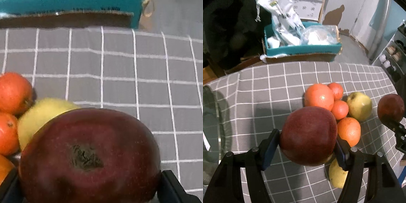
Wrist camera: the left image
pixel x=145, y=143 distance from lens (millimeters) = 94
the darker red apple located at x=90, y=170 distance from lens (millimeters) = 80
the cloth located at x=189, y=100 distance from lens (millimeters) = 251
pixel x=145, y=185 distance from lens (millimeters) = 88
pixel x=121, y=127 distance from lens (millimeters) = 93
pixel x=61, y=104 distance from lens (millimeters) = 180
